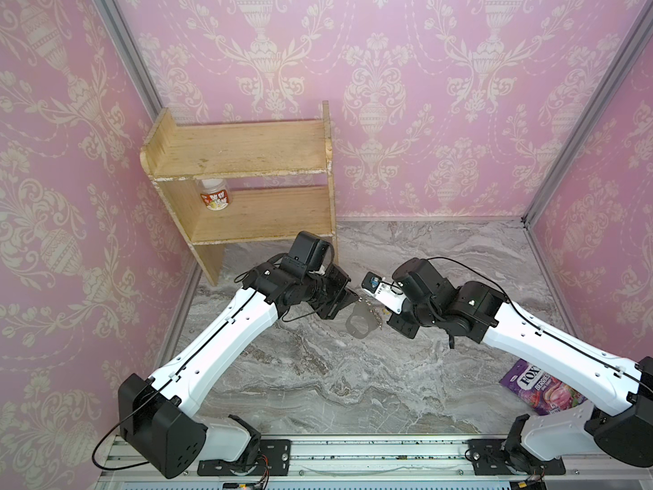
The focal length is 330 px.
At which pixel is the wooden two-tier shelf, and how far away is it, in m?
(252, 182), 1.157 m
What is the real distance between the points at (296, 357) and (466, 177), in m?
0.796
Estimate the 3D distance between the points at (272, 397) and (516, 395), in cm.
60.6
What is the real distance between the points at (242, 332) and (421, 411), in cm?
54.2
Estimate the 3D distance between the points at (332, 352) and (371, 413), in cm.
18.6
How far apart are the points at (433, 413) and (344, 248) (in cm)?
57.4
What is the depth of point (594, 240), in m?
0.949
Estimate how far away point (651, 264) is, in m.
0.770
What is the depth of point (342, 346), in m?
0.923
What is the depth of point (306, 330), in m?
0.949
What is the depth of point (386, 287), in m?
0.631
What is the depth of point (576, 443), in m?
0.527
